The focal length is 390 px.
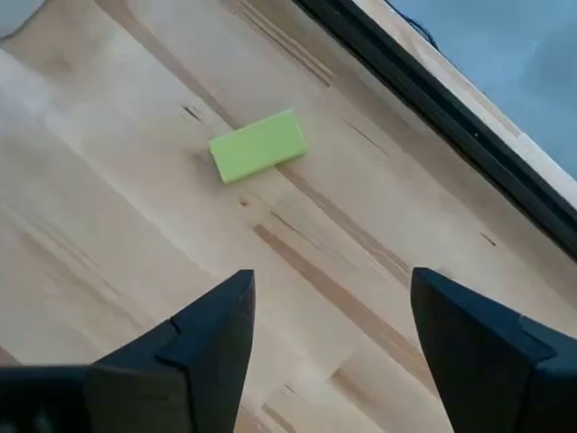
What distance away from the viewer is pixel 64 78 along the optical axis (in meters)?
0.278

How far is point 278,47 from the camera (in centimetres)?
28.0

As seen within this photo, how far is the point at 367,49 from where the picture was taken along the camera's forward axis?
26.7cm

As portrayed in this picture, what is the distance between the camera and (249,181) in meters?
0.280

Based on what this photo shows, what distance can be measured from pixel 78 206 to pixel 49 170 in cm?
3.2

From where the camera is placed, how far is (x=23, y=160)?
27.8cm

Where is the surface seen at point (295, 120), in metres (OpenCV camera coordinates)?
(0.005, -0.064, 0.263)

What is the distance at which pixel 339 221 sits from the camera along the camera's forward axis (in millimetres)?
280

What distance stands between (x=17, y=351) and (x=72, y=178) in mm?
128

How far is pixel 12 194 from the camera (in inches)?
10.92

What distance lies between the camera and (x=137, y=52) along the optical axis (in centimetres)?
27.9

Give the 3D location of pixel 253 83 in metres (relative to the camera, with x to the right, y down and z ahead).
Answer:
(-0.025, -0.095, 0.280)

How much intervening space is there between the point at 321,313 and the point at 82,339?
170mm

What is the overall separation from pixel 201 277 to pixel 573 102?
131.5 centimetres

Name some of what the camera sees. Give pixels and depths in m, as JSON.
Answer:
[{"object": "yellow-green bar", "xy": [257, 146], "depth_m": 0.263}]
